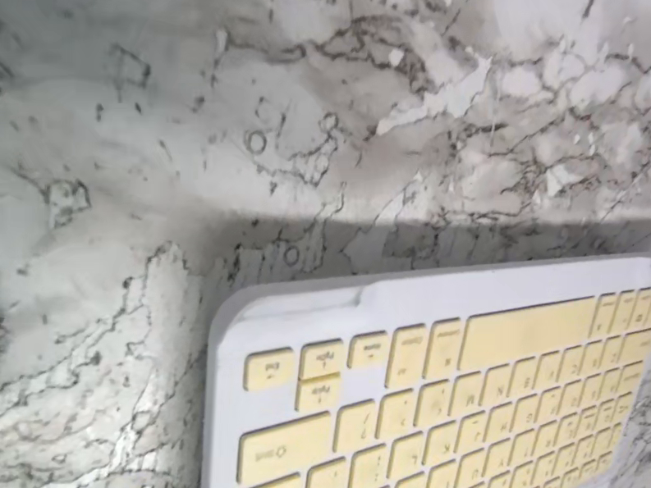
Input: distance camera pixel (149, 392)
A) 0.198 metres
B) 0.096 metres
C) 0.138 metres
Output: C)
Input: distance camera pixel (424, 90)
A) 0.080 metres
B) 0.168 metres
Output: B)
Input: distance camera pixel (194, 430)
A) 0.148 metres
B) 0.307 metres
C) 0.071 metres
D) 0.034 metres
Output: A)
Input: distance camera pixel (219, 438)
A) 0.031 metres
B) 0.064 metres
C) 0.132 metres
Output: C)
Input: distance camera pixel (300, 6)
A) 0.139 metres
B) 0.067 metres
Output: A)
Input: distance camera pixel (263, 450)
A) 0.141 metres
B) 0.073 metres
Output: A)
